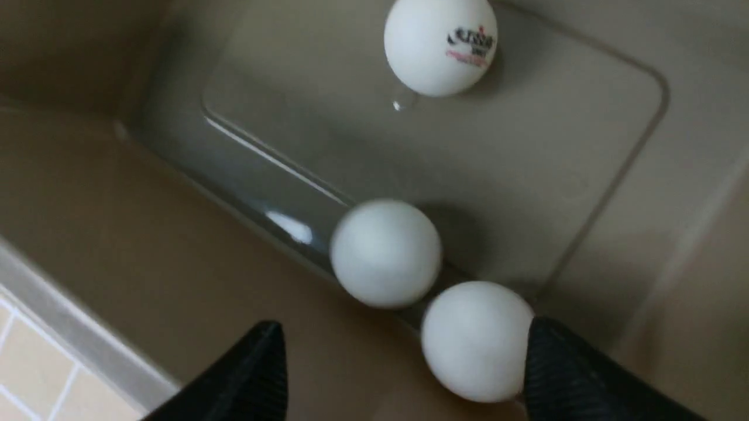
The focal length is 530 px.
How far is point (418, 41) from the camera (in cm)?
18.4
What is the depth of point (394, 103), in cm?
21.9
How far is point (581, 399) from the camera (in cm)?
8.7
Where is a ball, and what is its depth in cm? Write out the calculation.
Position in the image: (386, 249)
Endpoints: (330, 253), (440, 253)
Apparent span = 440 − 330 = 110 px
Physical span ≈ 3.9 cm
Depth = focal length × physical span / apparent span = 530 × 3.9 / 110 = 18.8 cm
